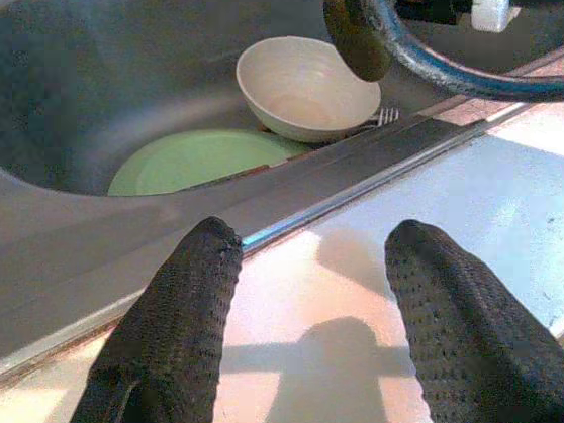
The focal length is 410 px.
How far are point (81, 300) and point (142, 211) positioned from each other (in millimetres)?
42

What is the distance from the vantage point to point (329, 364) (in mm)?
117

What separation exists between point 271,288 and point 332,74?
0.392m

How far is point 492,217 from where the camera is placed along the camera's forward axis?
15.2 centimetres

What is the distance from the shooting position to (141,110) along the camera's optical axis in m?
0.451

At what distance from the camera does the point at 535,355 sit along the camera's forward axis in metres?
0.060

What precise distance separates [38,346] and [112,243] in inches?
1.59

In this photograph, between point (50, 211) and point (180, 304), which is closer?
point (180, 304)

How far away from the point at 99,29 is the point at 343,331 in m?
0.397

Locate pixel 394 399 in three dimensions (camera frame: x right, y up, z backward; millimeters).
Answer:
(30, -51, -110)

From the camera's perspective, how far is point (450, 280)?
0.075 m

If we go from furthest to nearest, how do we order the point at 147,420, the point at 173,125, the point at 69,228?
the point at 173,125 > the point at 69,228 > the point at 147,420

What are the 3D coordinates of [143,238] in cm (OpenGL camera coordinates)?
(-5.0, -1.0, -14.6)

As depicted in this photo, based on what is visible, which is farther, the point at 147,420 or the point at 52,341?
the point at 52,341

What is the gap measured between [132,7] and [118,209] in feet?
1.076

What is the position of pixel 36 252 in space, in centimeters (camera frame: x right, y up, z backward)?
(-8.7, -1.5, -14.2)

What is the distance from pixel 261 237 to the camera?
0.480ft

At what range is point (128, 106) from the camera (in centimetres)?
44.0

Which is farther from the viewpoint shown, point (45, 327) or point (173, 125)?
point (173, 125)

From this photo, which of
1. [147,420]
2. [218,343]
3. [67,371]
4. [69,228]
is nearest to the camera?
[147,420]

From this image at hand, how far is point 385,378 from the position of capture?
0.114m

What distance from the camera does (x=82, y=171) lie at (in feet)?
1.287
